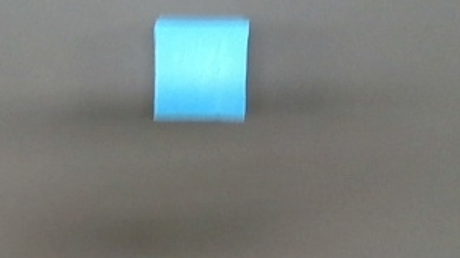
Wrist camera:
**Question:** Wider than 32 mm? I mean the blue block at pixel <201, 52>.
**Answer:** Yep

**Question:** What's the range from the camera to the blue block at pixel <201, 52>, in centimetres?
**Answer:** 39.8

